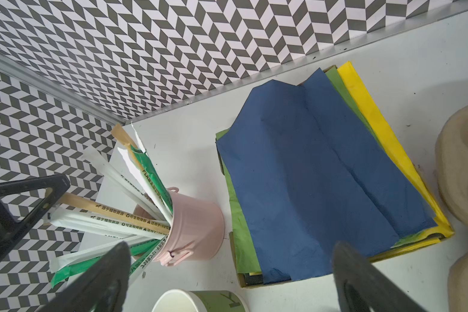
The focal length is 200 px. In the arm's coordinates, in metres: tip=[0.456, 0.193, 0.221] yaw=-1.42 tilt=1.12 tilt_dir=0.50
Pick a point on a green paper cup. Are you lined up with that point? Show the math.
Green paper cup: pixel (177, 300)
Where the gripper would land, going straight down: (297, 260)
Gap right in the picture ≈ -0.142 m
Gap up in the picture ≈ -0.035 m
Picture right, in the arm's axes = (cos(yaw), sin(yaw)) = (cos(-1.42), sin(-1.42)) = (0.150, -0.989)
Picture up, in the arm's axes = (-sin(yaw), cos(yaw)) = (0.989, 0.150)
Move = gap right × picture right + gap up × picture up = -0.142 × (0.150, -0.989) + (-0.035) × (0.989, 0.150) = (-0.056, 0.135) m
Goal = tip + move = (0.456, 0.193) + (-0.056, 0.135) = (0.400, 0.328) m
Distance to move = √((-0.056)² + 0.135²) = 0.146 m
Lined up (within 0.02 m)? 0.146 ≥ 0.02, so no
